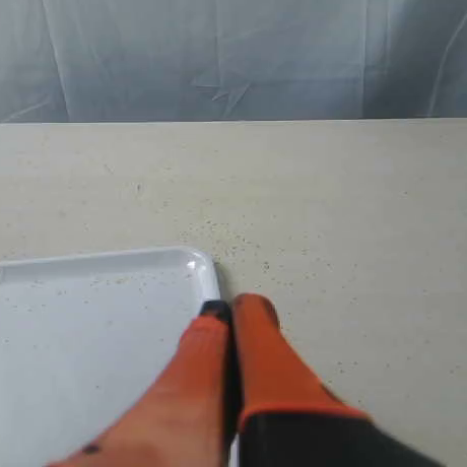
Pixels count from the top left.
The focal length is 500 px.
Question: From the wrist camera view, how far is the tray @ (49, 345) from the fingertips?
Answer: around 271 mm

